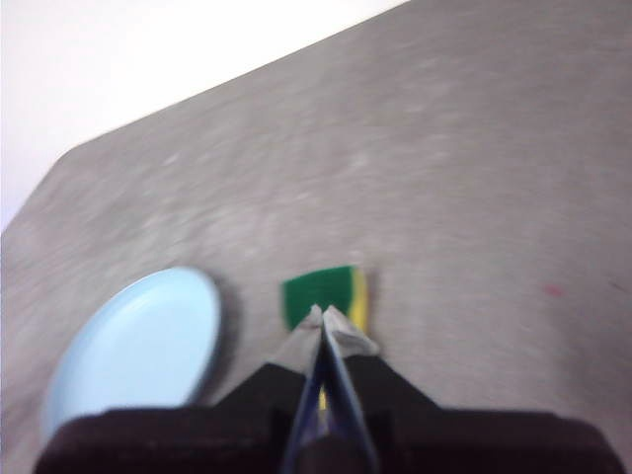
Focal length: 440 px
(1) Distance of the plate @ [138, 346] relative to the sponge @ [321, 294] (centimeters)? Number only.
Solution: 23
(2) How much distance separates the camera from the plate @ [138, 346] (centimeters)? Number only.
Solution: 46
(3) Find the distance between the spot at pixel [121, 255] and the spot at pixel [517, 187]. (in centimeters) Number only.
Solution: 50
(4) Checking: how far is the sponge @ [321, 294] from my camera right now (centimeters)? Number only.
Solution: 35
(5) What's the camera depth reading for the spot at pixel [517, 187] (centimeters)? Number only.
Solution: 37
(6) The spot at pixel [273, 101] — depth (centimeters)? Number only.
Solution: 69
